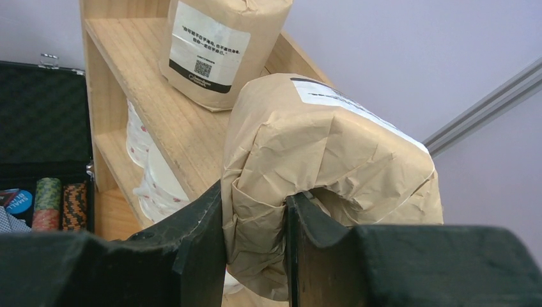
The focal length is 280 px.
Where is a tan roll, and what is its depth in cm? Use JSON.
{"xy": [222, 32], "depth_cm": 22.0}
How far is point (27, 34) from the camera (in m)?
0.496
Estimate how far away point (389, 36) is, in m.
0.448
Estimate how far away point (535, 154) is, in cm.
42.3
